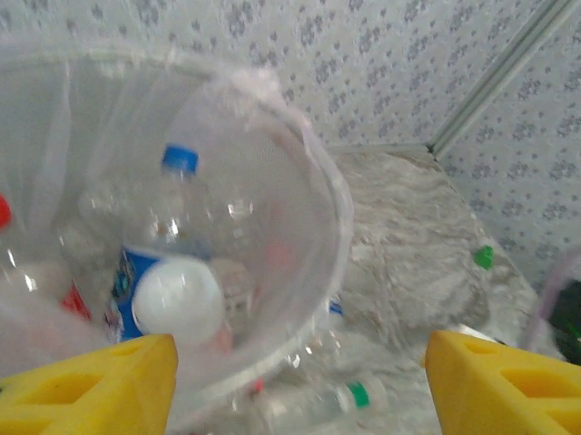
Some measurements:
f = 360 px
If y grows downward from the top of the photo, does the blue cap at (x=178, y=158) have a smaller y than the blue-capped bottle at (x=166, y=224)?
yes

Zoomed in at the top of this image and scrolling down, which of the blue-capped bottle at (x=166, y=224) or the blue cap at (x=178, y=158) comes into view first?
the blue cap

